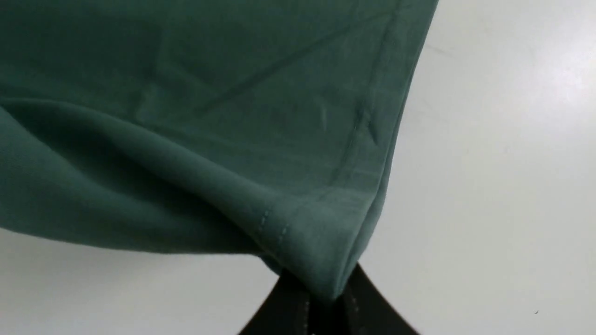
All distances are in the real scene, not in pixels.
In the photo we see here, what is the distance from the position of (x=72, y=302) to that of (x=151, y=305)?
0.049 meters

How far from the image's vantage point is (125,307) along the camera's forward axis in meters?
0.269

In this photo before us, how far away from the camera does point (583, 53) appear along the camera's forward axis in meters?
0.271

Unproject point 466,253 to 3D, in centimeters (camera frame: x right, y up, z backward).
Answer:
(10.3, -5.1, -27.3)

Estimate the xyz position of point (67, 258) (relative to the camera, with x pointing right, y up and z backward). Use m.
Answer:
(-0.149, -0.052, -0.264)

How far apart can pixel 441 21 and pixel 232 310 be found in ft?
0.745

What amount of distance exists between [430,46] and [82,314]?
277 mm

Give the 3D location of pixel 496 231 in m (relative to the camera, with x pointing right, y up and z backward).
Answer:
(0.122, -0.036, -0.274)

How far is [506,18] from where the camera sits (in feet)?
0.882

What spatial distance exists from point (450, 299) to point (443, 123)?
0.373 feet

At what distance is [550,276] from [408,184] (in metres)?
0.112

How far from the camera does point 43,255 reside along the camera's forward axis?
0.863ft

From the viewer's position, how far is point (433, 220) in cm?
27.2

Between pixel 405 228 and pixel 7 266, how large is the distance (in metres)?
0.250

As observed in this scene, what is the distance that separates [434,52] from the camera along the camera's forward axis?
0.268 metres

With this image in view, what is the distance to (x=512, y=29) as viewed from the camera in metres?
0.269

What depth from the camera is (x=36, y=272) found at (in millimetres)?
264

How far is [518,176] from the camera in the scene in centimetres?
27.3
